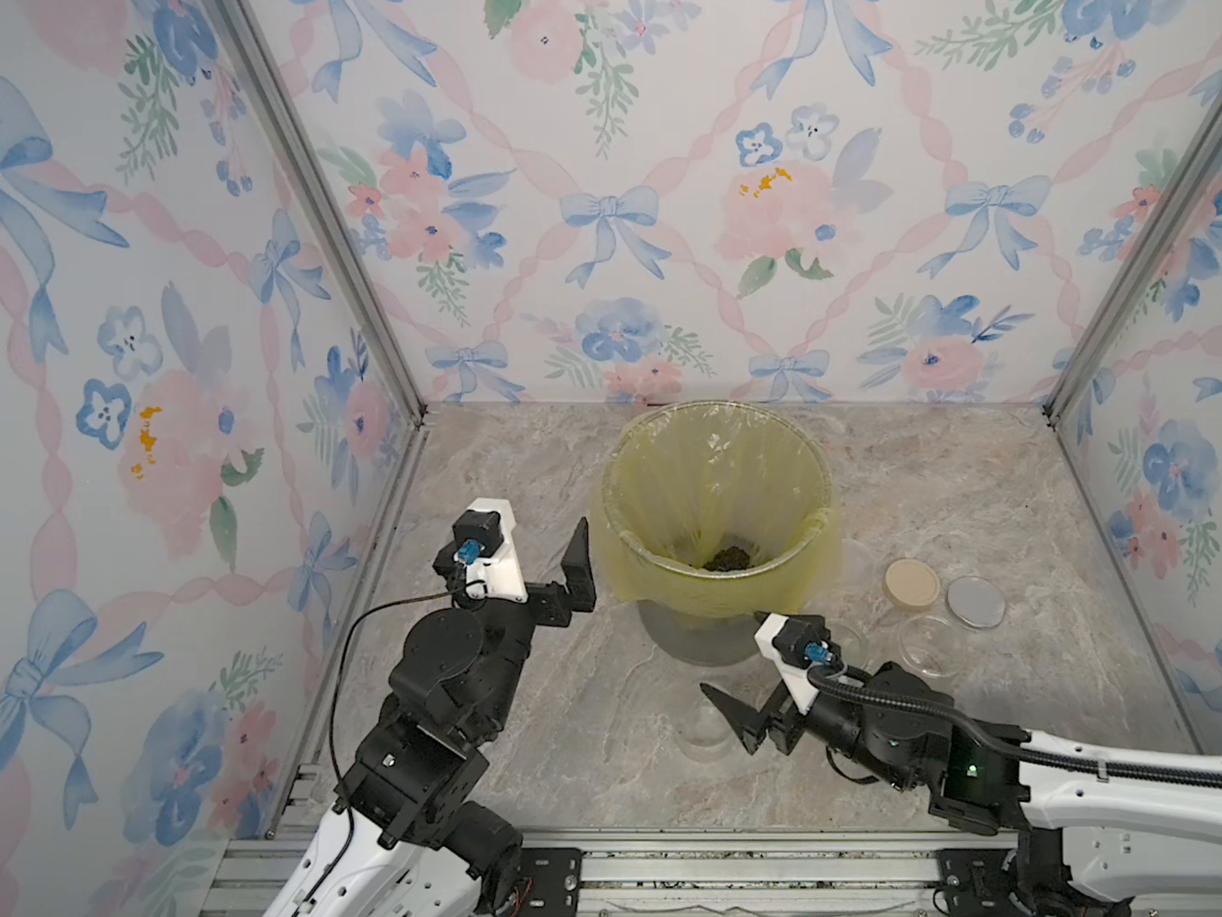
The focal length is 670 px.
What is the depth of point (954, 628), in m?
0.952
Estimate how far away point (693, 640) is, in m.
0.952
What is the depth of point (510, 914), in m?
0.735
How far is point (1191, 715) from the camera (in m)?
0.938
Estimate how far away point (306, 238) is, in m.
0.950
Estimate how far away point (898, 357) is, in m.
1.197
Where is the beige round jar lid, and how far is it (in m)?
(909, 582), 0.992 m
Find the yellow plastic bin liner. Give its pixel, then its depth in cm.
(741, 493), 89.6 cm
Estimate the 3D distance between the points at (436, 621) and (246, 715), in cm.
50.5
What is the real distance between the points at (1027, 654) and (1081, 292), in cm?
58.6
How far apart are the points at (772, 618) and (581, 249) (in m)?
0.682
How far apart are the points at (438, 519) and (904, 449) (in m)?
0.795
